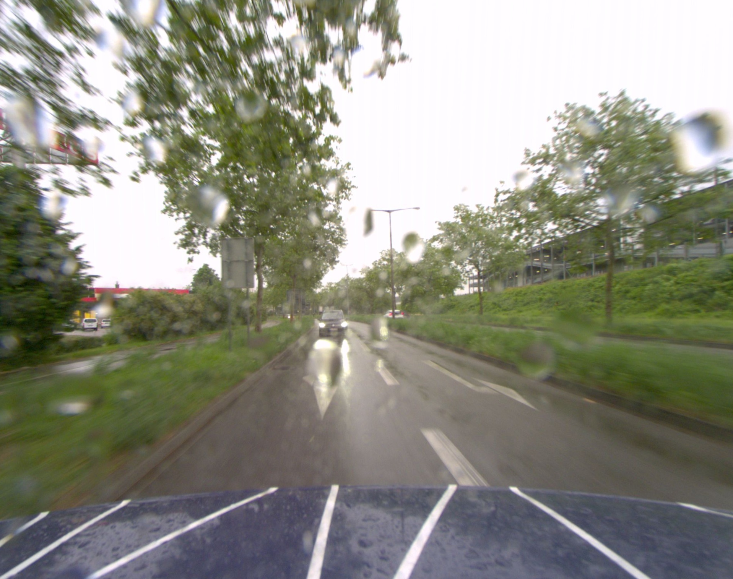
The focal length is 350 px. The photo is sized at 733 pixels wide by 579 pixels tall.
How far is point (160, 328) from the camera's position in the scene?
19010mm

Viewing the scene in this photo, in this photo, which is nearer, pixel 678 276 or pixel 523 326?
pixel 523 326

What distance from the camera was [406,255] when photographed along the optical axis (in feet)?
163

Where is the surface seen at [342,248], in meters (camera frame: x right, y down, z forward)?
(-2.42, -3.73, 32.17)

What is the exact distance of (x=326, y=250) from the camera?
101 feet

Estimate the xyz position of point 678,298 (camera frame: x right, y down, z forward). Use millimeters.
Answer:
(26091, 898, 32037)

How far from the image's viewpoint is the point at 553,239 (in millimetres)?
22235

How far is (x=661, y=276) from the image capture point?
3807cm

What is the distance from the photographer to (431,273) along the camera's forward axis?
46918 millimetres

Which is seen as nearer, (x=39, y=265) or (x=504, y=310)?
(x=39, y=265)

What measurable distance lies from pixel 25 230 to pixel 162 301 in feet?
32.7

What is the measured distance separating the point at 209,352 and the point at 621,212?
76.7ft

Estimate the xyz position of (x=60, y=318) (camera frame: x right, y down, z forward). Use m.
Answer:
(-10.29, 0.98, 10.75)

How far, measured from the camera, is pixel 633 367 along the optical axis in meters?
6.27

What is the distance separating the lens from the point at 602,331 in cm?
1772

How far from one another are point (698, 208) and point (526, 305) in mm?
42495

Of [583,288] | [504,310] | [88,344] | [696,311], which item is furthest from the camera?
[504,310]

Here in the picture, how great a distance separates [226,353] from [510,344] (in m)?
9.15

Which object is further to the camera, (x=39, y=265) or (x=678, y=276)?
(x=678, y=276)

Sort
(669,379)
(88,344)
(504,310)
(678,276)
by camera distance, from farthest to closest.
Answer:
(504,310), (678,276), (88,344), (669,379)

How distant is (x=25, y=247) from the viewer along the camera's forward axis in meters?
10.2

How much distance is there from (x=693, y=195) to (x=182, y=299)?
96.3 feet

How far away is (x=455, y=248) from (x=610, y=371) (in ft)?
90.8
